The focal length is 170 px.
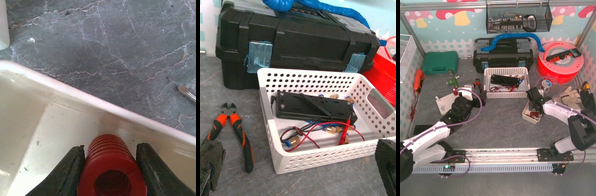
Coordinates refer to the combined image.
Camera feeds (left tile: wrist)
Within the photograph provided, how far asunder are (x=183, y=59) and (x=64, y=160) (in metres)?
0.120

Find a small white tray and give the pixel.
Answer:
(19, 121)

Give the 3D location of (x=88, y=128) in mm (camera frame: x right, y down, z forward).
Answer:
(-7, 22, 124)

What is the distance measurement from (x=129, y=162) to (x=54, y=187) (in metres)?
0.036

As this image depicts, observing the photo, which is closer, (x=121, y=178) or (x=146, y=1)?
(x=121, y=178)

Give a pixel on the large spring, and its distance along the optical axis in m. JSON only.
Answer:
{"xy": [111, 179], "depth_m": 0.090}

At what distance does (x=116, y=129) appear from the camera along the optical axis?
0.125 m

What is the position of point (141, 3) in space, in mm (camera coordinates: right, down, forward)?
(35, -76, 135)

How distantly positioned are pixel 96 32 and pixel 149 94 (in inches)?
2.47

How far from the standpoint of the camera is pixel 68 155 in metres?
0.079

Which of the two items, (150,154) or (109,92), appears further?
(109,92)

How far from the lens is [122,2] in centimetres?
13.3

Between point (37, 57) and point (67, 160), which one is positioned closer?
point (67, 160)

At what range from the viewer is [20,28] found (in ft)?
0.411

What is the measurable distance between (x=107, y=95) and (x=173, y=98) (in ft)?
0.177

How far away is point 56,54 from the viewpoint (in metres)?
0.127

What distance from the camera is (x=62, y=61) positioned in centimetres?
12.7

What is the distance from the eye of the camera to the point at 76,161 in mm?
75

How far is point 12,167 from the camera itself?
0.115 m
